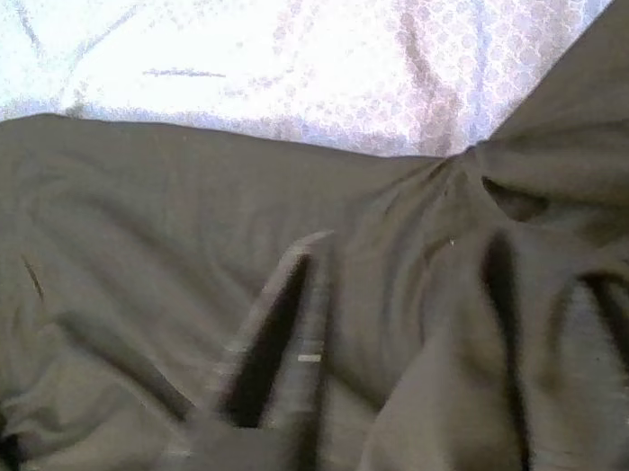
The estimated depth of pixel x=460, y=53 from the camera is twenty-five centimetres.
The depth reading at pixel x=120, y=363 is thirty-six centimetres.
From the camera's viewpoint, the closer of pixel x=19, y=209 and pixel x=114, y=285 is pixel x=114, y=285.
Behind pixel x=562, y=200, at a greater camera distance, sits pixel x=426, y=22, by six centimetres.
